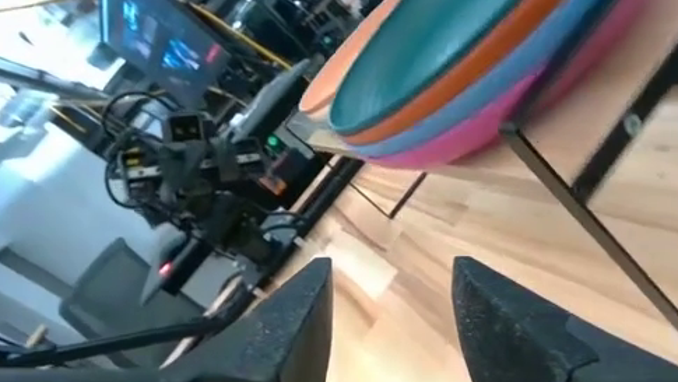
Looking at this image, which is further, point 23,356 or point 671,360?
point 23,356

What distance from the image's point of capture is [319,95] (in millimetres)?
466

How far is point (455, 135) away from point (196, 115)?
0.518 meters

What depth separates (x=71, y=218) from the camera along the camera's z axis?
13.790 ft

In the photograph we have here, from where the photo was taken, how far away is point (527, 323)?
7.1 centimetres

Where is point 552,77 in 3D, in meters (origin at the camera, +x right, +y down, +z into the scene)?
(0.078, -0.041, 0.161)

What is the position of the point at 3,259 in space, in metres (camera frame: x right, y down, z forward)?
(-2.903, 0.595, 3.982)

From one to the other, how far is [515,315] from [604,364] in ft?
0.057

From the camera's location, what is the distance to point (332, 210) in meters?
0.767

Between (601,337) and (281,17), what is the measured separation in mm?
3976

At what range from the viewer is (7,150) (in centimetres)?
402.1

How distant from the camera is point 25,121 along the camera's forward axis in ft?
13.281

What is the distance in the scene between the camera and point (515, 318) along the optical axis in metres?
0.073

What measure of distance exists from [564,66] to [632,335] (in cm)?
18.7

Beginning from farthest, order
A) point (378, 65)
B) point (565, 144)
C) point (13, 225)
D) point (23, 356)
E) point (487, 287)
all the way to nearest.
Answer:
point (13, 225) → point (23, 356) → point (378, 65) → point (565, 144) → point (487, 287)

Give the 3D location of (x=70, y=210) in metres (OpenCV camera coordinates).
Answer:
(-2.449, 0.180, 4.197)

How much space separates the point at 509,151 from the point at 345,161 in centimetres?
63.9

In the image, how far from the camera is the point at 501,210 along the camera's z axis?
0.428 m

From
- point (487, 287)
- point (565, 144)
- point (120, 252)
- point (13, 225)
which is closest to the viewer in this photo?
point (487, 287)

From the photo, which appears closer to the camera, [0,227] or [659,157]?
[659,157]

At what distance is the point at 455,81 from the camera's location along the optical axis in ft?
0.580

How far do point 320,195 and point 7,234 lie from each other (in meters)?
4.363

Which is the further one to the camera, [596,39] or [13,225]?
[13,225]
